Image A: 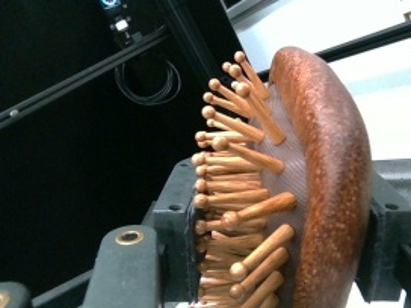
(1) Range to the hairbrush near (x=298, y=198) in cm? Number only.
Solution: 7.7
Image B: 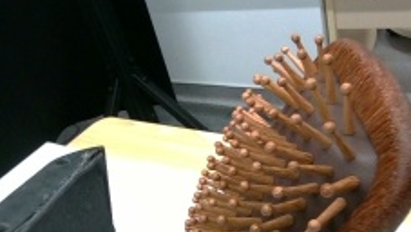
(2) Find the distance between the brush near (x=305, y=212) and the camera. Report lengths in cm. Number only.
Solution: 10.9
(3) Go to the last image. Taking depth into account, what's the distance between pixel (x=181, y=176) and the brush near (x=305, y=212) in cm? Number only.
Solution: 32.5
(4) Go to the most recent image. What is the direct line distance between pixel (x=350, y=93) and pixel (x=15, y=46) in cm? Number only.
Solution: 141.2
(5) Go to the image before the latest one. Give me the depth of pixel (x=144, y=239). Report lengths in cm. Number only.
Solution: 7.3
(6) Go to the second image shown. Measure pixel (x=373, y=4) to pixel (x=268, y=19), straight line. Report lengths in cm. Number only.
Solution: 36.0
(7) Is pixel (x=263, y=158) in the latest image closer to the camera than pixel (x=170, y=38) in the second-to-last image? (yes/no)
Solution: Yes.
